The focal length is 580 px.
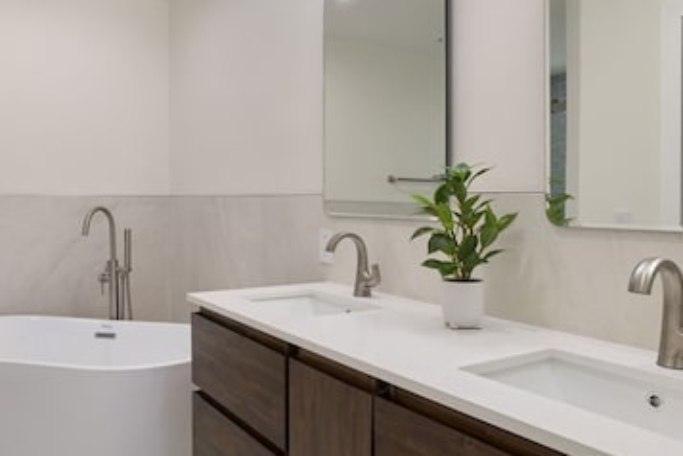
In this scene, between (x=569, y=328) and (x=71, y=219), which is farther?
(x=71, y=219)

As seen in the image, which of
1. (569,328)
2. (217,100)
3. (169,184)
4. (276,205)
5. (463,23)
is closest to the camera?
(569,328)

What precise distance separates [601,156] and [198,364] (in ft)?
4.01

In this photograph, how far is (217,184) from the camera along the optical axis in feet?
9.50

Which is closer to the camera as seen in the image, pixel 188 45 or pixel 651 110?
pixel 651 110

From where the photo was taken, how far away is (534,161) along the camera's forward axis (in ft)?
4.46

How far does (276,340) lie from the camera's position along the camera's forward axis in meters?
1.34

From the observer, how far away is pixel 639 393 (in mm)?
1006

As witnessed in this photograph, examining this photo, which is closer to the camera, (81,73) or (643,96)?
(643,96)

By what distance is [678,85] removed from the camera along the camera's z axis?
108 cm

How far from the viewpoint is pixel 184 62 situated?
128 inches

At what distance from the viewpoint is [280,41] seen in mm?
2341

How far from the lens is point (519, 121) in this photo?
4.58 ft

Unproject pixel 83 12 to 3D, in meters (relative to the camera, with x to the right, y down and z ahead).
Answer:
(-1.46, -1.22, 3.20)

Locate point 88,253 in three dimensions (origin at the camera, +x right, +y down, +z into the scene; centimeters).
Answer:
(-144, 14, 329)

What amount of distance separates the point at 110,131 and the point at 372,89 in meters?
2.02

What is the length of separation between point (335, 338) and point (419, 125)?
0.77 m

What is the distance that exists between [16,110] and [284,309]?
2.17 meters

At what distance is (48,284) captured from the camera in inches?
125

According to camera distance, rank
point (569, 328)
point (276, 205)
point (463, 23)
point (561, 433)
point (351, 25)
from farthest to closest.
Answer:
point (276, 205) > point (351, 25) > point (463, 23) > point (569, 328) > point (561, 433)

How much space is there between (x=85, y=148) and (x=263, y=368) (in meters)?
2.40

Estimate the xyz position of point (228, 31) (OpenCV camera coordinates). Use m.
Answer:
(-0.55, -0.95, 2.76)

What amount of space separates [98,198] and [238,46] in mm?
1288
